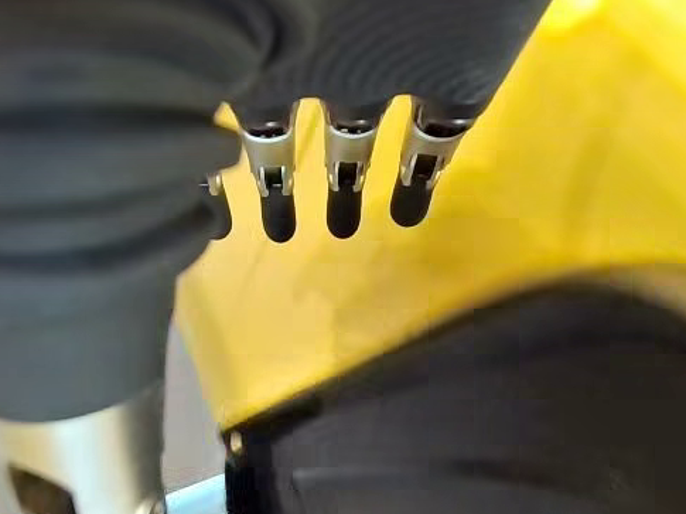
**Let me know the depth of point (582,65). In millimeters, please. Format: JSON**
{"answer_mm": 151}

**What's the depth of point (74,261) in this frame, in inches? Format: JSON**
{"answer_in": 2.1}

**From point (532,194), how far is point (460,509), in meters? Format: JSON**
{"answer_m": 0.127}

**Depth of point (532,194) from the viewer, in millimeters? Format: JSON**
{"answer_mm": 195}

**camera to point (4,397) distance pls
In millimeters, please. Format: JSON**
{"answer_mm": 60}

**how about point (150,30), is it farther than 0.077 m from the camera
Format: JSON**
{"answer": false}

